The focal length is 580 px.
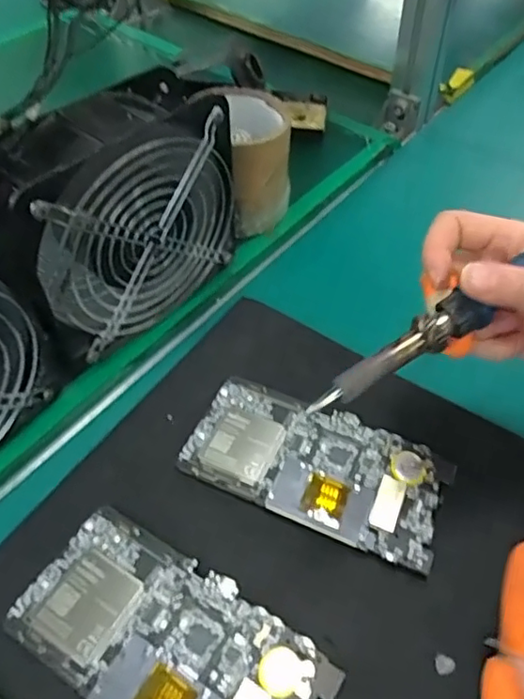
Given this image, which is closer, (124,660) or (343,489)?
(124,660)

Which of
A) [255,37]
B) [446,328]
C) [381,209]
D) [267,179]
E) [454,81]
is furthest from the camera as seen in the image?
[255,37]

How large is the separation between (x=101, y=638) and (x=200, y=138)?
27.7cm

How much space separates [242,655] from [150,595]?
0.056 metres

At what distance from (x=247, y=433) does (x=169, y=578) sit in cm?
9.1

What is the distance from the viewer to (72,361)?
390 millimetres

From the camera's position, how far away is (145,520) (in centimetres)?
34.4

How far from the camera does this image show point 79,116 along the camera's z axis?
319 mm

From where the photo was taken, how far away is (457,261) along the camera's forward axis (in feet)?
0.948

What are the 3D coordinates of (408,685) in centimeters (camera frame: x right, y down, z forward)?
(7.2, 16.2, 29.4)

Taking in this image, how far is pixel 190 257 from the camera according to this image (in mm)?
404

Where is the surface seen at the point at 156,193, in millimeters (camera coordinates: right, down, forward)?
(-64, -96, 354)

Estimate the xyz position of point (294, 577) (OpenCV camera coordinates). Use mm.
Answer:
(18, 120, 324)

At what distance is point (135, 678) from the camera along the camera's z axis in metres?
0.293

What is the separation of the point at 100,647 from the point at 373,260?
38.8cm

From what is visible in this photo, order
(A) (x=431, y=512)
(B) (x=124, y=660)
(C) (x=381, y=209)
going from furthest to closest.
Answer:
(C) (x=381, y=209), (A) (x=431, y=512), (B) (x=124, y=660)

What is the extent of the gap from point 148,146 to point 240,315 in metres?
0.151

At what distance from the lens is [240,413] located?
378mm

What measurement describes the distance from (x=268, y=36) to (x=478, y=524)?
668 millimetres

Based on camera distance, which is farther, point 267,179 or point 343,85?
point 343,85

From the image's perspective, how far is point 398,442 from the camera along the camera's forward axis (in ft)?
1.185

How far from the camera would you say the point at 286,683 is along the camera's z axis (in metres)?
0.289

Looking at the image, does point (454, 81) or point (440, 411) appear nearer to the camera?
point (440, 411)
